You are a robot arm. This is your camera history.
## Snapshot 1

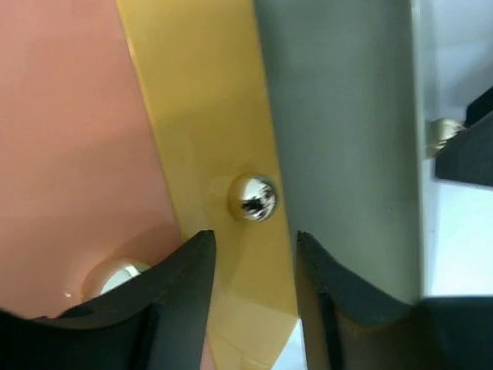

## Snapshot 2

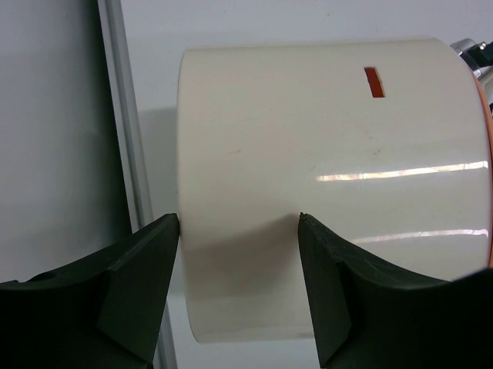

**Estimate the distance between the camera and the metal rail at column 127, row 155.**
0.403 m

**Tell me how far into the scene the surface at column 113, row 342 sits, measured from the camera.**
0.081 m

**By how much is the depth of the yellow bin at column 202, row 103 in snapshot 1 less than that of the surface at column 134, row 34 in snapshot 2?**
0.228 m

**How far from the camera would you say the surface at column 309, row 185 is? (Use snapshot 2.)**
0.146 m

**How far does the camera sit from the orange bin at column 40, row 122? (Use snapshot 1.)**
0.104 m

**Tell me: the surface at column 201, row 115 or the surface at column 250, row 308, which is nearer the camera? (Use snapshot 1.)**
the surface at column 201, row 115

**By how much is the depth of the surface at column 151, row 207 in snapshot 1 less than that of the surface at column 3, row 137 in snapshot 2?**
0.145 m

